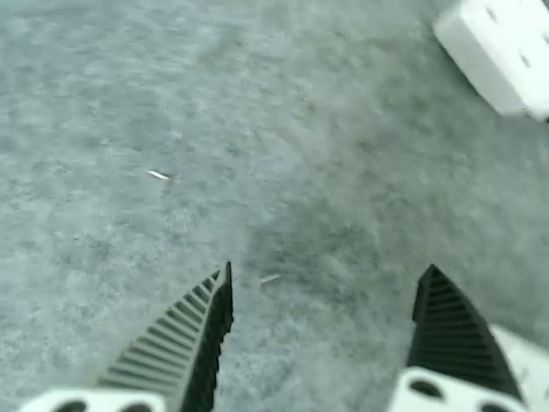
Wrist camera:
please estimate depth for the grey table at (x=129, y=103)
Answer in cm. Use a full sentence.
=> Measured from the camera, the grey table at (x=129, y=103) is 13.6 centimetres away.
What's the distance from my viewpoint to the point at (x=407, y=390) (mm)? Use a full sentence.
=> The range from the camera to the point at (x=407, y=390) is 72 millimetres.
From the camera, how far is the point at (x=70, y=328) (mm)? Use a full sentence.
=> The range from the camera to the point at (x=70, y=328) is 139 millimetres.
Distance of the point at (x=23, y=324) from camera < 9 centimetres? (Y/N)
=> N
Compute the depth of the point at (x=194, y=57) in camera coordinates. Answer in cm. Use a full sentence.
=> From the lens, the point at (x=194, y=57) is about 13.6 centimetres away.
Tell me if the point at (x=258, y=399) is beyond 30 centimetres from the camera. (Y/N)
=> N
